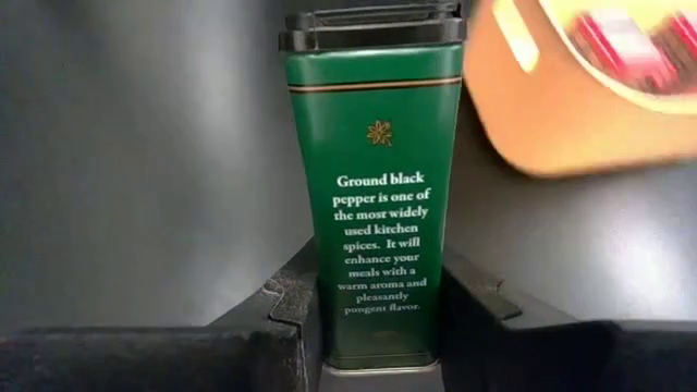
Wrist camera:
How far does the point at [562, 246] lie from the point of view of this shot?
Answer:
The depth is 28.0 centimetres.
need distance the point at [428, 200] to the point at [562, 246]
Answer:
~26.7 centimetres
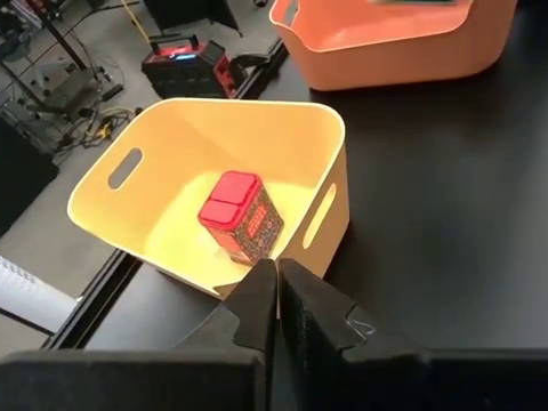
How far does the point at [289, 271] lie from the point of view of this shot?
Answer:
The depth is 9.6 centimetres.
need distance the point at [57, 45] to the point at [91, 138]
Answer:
~150.9 centimetres
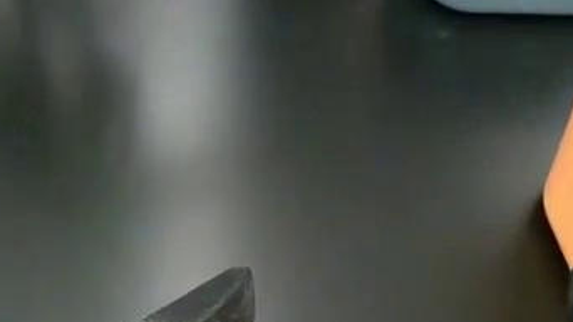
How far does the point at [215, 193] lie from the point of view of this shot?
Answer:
The depth is 33.0 centimetres.
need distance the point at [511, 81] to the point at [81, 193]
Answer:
~31.4 centimetres
